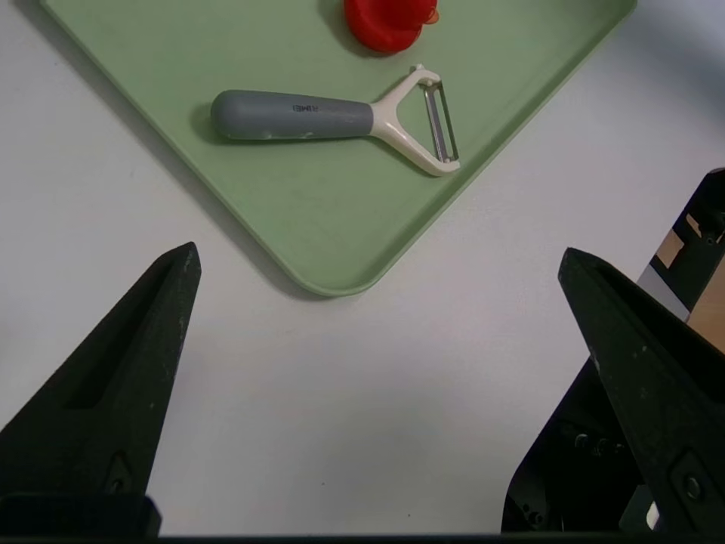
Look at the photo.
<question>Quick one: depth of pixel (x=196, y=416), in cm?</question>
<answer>22.0</answer>
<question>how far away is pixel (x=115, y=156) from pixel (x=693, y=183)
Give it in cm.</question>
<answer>41.9</answer>
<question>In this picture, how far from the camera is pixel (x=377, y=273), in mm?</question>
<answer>257</answer>
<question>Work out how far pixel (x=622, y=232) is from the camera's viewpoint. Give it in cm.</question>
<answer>35.4</answer>
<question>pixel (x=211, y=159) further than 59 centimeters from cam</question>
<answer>No.</answer>
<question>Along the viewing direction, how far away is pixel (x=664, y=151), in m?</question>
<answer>0.388</answer>
